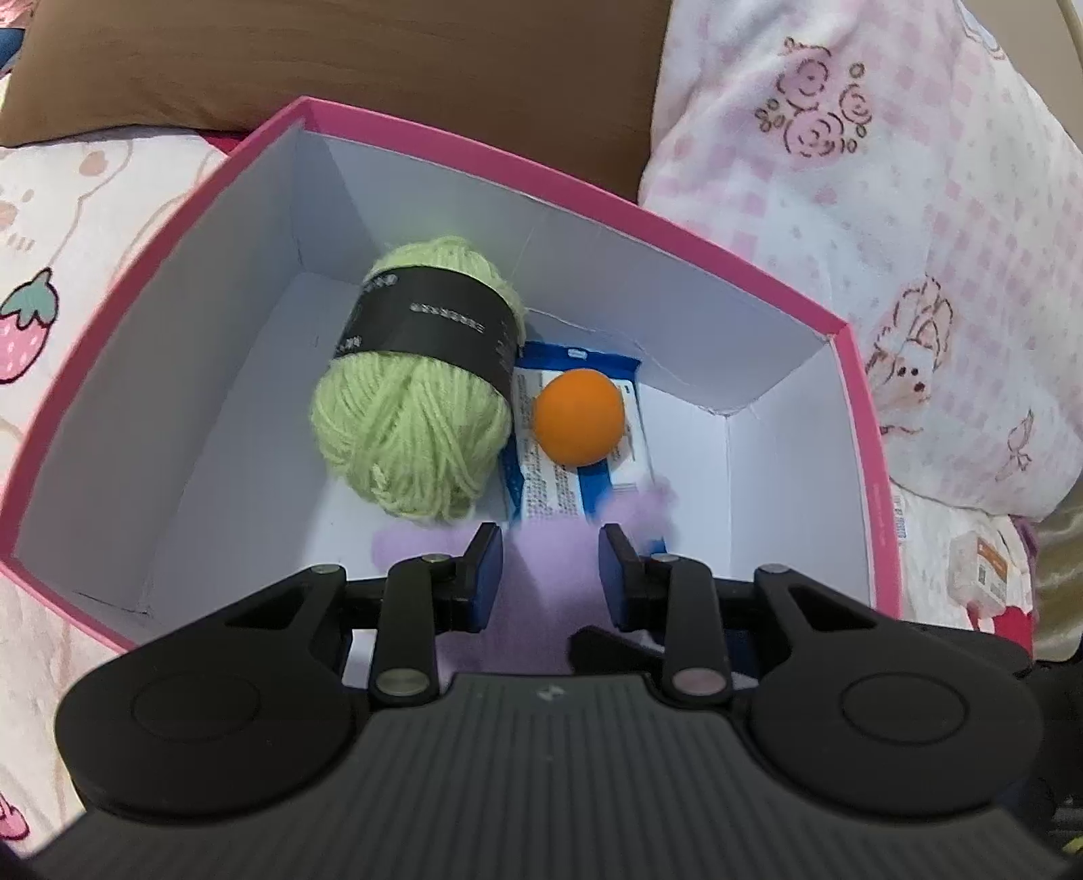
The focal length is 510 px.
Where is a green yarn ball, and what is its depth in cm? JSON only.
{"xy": [412, 420], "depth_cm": 16.7}
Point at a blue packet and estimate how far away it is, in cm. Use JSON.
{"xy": [577, 488], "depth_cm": 21.7}
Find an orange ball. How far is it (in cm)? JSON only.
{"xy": [581, 416], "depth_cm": 20.7}
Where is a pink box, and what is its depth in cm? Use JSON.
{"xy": [541, 169], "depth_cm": 18.4}
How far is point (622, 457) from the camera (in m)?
0.230
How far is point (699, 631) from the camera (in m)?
0.074
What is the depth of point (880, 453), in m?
0.188
